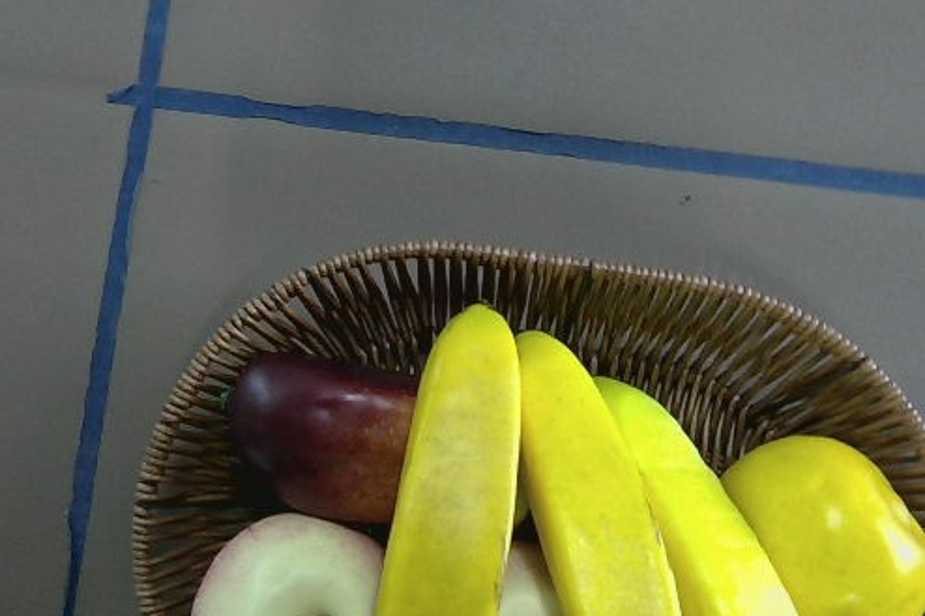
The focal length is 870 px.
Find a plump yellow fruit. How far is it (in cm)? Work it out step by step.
Pixel: (450, 534)
Edges: (392, 528), (506, 548)
Apparent size = √((506 − 392)² + (548 − 528)²) = 116 px
Physical size ≈ 3.6 cm
Depth = focal length × physical size ÷ apparent size = 870 × 3.6 ÷ 116 = 27.0 cm
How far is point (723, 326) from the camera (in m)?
0.34
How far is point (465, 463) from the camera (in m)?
0.28
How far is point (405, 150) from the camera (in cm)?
38.1
